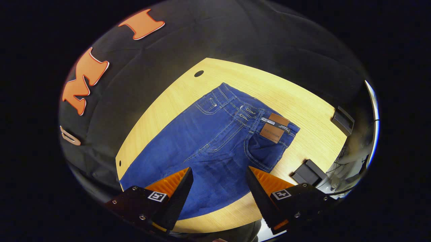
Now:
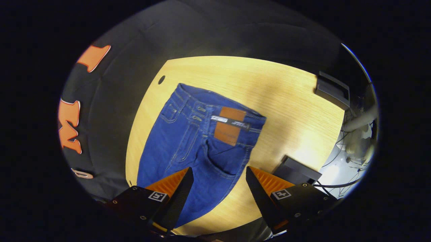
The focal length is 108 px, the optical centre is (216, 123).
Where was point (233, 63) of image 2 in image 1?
[278, 81]
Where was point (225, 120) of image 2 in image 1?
[273, 123]
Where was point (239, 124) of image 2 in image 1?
[284, 128]
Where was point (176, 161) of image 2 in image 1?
[206, 151]
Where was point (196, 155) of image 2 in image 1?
[232, 148]
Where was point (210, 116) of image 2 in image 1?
[260, 117]
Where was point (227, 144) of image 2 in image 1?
[270, 141]
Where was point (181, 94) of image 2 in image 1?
[225, 92]
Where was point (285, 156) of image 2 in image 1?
[305, 160]
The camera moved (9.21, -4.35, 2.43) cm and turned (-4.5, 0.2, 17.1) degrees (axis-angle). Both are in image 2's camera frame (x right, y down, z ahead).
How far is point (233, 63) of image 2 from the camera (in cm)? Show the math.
In image 1: (278, 81)
Lens distortion: too large to triangulate
Depth by eye ~ 23.0 cm
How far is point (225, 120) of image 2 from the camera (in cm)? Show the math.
In image 1: (273, 123)
Lens distortion: too large to triangulate
Depth by eye ~ 16.9 cm
